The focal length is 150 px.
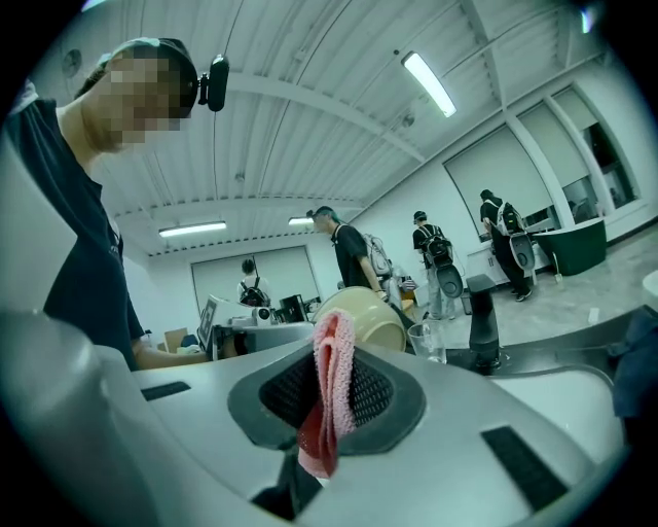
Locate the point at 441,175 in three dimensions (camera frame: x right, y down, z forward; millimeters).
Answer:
(2284, -1784, 2541)

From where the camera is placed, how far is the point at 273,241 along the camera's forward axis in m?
4.573

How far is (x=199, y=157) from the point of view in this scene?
1353 mm

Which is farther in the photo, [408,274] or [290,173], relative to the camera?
[408,274]

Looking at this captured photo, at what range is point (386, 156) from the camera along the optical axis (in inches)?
98.91

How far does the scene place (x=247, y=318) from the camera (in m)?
0.193

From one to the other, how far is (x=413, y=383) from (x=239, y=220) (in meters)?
3.753

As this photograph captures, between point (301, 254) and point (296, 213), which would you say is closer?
point (296, 213)

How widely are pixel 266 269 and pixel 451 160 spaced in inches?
209.07

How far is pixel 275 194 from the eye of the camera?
2.683 m

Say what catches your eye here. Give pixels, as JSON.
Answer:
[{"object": "folded cloth", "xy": [332, 383]}, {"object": "bowl", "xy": [365, 317]}]

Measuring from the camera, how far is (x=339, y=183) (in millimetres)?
3016

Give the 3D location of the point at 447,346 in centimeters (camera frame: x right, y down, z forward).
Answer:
(129.2, 92.3, 134.5)

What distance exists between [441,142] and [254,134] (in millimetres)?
3195

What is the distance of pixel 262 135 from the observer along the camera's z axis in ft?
4.827

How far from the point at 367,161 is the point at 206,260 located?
4.523 m

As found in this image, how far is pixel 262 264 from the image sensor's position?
4.367 metres

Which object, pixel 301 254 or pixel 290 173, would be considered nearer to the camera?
pixel 290 173
